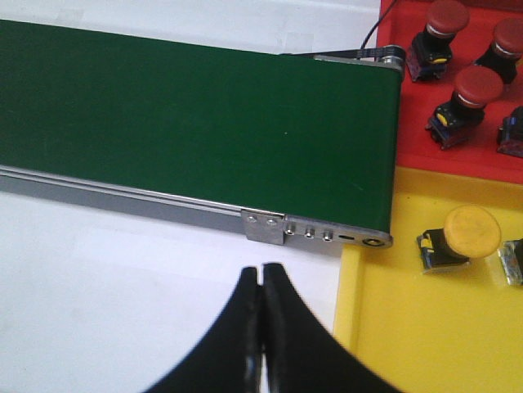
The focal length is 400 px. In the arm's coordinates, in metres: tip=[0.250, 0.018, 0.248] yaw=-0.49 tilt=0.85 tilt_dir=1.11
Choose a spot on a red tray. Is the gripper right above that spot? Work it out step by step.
Red tray: pixel (476, 159)
Going straight down, the gripper lands at: (277, 365)
Gap right in the image ≈ 0.195 m
Gap up in the image ≈ 0.176 m
Image right, in the arm's axes = (cos(yaw), sin(yaw)) = (cos(-0.49), sin(-0.49)) = (0.882, -0.471)
Image up, in the arm's axes = (-sin(yaw), cos(yaw)) = (0.471, 0.882)
Move = gap right × image right + gap up × image up = 0.195 × (0.882, -0.471) + 0.176 × (0.471, 0.882) = (0.255, 0.063) m
Goal = tip + move = (0.250, 0.018) + (0.255, 0.063) = (0.505, 0.081) m
Distance to move = √(0.255² + 0.063²) = 0.263 m
Lined up (within 0.02 m)? 0.263 ≥ 0.02, so no
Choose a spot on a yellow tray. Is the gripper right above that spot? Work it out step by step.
Yellow tray: pixel (444, 332)
Going straight down, the gripper lands at: (277, 365)
Gap right in the image ≈ 0.134 m
Gap up in the image ≈ 0.024 m
Image right, in the arm's axes = (cos(yaw), sin(yaw)) = (cos(-0.49), sin(-0.49)) = (0.882, -0.471)
Image up, in the arm's axes = (-sin(yaw), cos(yaw)) = (0.471, 0.882)
Move = gap right × image right + gap up × image up = 0.134 × (0.882, -0.471) + 0.024 × (0.471, 0.882) = (0.129, -0.042) m
Goal = tip + move = (0.250, 0.018) + (0.129, -0.042) = (0.379, -0.024) m
Distance to move = √(0.129² + (-0.042)²) = 0.136 m
Lined up (within 0.02 m)? 0.136 ≥ 0.02, so no
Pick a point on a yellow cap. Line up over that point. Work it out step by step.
Yellow cap: pixel (471, 229)
Going straight down, the gripper lands at: (277, 365)
Gap right in the image ≈ 0.138 m
Gap up in the image ≈ 0.079 m
Image right, in the arm's axes = (cos(yaw), sin(yaw)) = (cos(-0.49), sin(-0.49)) = (0.882, -0.471)
Image up, in the arm's axes = (-sin(yaw), cos(yaw)) = (0.471, 0.882)
Move = gap right × image right + gap up × image up = 0.138 × (0.882, -0.471) + 0.079 × (0.471, 0.882) = (0.159, 0.005) m
Goal = tip + move = (0.250, 0.018) + (0.159, 0.005) = (0.409, 0.023) m
Distance to move = √(0.159² + 0.005²) = 0.159 m
Already lined up (within 0.02 m)? 0.159 ≥ 0.02, so no
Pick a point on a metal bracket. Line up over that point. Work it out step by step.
Metal bracket: pixel (262, 225)
Going straight down, the gripper lands at: (277, 365)
Gap right in the image ≈ -0.008 m
Gap up in the image ≈ 0.099 m
Image right, in the arm's axes = (cos(yaw), sin(yaw)) = (cos(-0.49), sin(-0.49)) = (0.882, -0.471)
Image up, in the arm's axes = (-sin(yaw), cos(yaw)) = (0.471, 0.882)
Move = gap right × image right + gap up × image up = -0.008 × (0.882, -0.471) + 0.099 × (0.471, 0.882) = (0.040, 0.091) m
Goal = tip + move = (0.250, 0.018) + (0.040, 0.091) = (0.290, 0.109) m
Distance to move = √(0.040² + 0.091²) = 0.099 m
Already lined up (within 0.02 m)? 0.099 ≥ 0.02, so no
